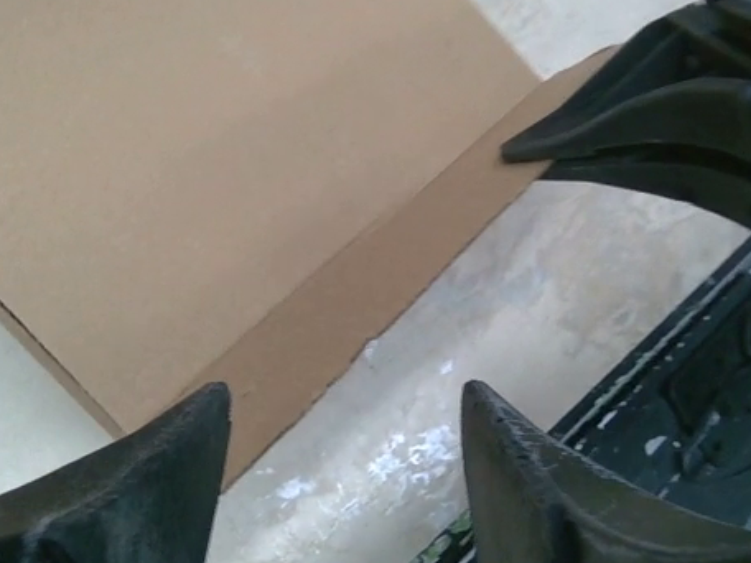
Prompt: left/right distance from the fingertips to the cardboard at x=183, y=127
(A) left 7 centimeters
(B) right 7 centimeters
Response: A

Prompt: how far is the cardboard in front of gripper along the direction its pointing
(A) 3 centimeters
(B) 14 centimeters
(C) 7 centimeters
Response: B

